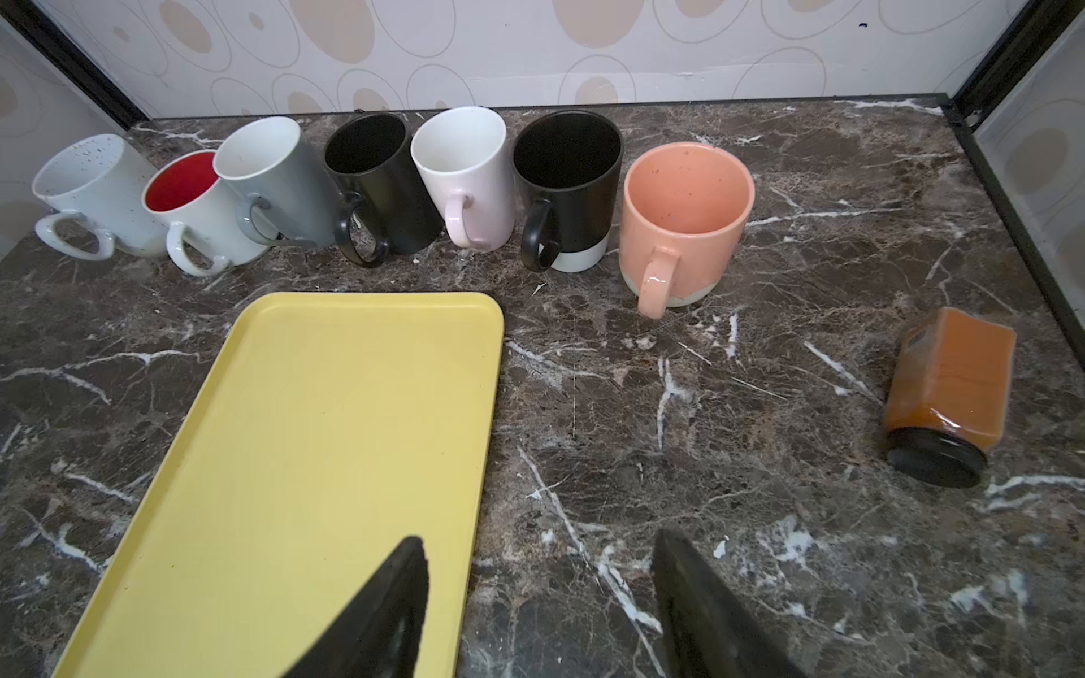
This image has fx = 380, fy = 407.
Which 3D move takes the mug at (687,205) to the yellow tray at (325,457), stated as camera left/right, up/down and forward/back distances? Left 0.30m / down 0.20m / back 0.03m
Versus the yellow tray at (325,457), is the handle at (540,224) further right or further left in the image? Right
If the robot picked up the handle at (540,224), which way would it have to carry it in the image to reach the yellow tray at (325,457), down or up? Down
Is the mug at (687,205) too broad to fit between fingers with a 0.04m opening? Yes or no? Yes
